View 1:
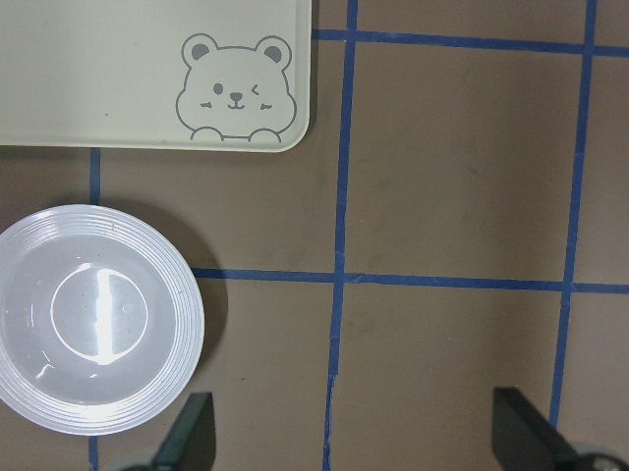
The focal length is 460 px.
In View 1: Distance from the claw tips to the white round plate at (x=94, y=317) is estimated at 380 mm.
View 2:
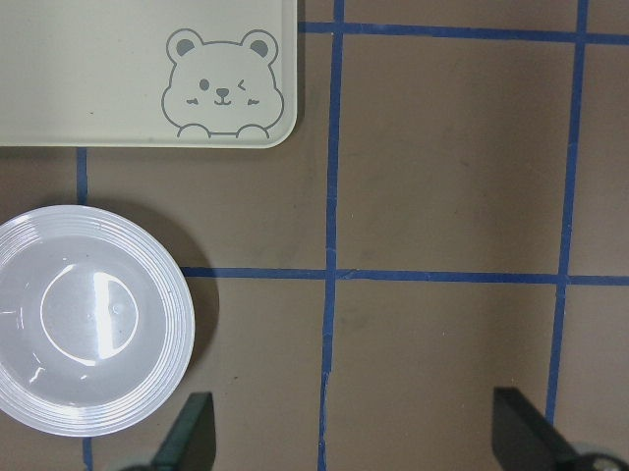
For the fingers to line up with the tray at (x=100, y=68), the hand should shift 217 mm left.
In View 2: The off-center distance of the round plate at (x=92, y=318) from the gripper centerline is 235 mm left.
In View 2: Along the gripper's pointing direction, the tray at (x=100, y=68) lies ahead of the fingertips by 291 mm.
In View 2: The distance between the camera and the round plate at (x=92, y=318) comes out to 454 mm.
